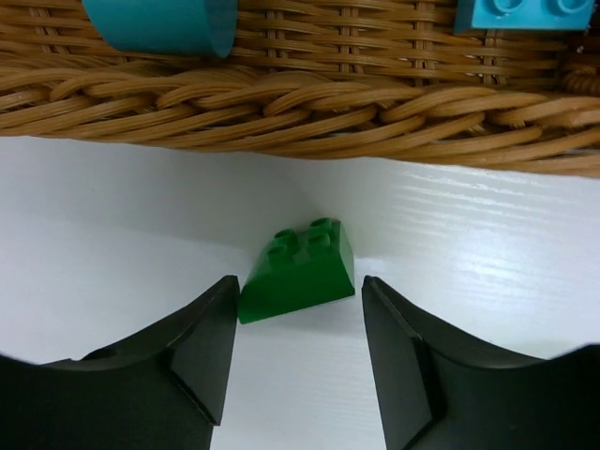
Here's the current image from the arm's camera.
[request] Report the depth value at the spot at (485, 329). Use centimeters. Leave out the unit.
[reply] 17.3
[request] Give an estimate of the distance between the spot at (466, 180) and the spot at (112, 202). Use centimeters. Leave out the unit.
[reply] 15.2
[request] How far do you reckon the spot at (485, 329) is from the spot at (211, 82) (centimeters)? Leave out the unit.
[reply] 16.0
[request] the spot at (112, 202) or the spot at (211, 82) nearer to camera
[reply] spot at (211, 82)
